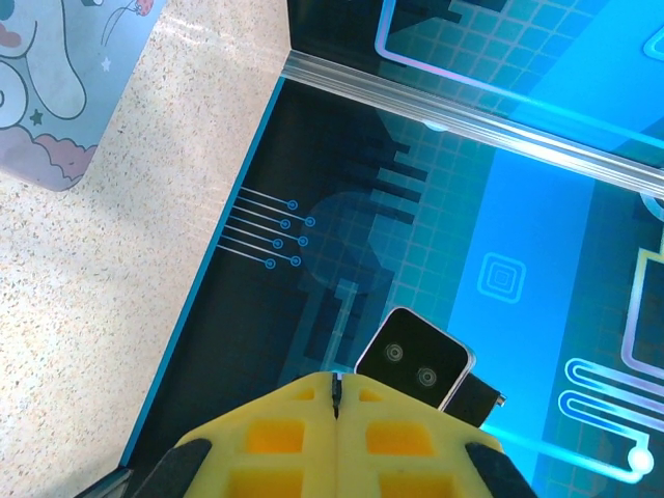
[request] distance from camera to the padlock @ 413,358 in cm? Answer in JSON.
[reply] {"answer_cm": 18.1}
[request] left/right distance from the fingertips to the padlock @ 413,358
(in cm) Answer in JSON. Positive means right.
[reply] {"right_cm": 3.4}
